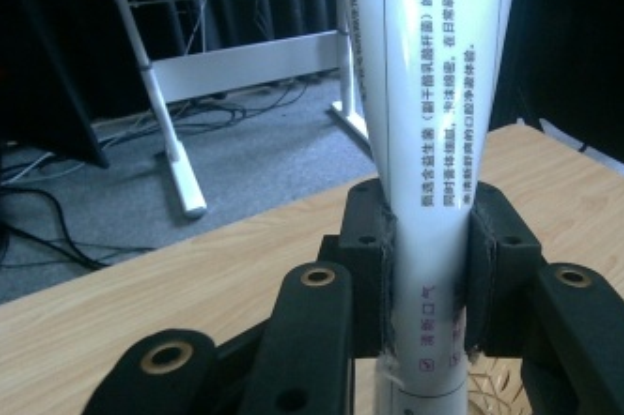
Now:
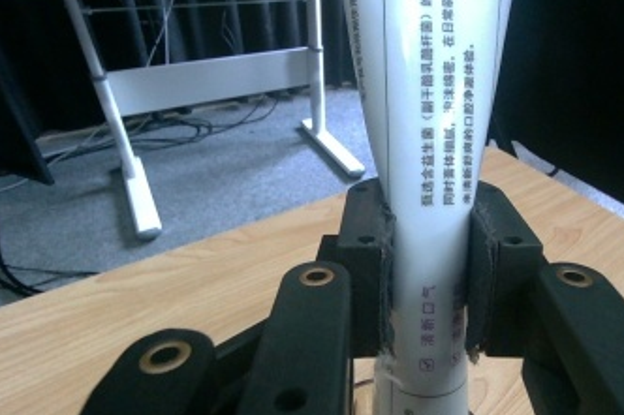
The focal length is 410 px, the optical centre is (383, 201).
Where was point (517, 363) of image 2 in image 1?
hidden
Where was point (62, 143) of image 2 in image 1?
[111, 129]
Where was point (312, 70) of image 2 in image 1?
[342, 53]
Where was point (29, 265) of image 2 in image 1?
[92, 242]
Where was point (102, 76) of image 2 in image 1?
[148, 65]
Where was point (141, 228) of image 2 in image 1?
[188, 207]
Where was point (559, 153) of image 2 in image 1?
[587, 131]
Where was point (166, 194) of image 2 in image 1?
[208, 176]
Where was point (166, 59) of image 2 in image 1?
[203, 47]
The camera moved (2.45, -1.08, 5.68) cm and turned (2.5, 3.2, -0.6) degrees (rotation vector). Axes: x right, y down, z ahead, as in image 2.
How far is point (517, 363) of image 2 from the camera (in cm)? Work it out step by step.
Match in image 1: hidden, so can't triangulate
Depth ≈ 30.1 cm
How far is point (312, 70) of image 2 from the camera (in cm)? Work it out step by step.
Match in image 1: (342, 53)
Lens distortion: small
Corrected for the turn = (342, 53) rotated by (-2.5, -3.2, 0.6) degrees = (321, 71)
Disparity in x = 321 − 312 = 9 px, too small to triangulate
Depth ≈ 160.7 cm
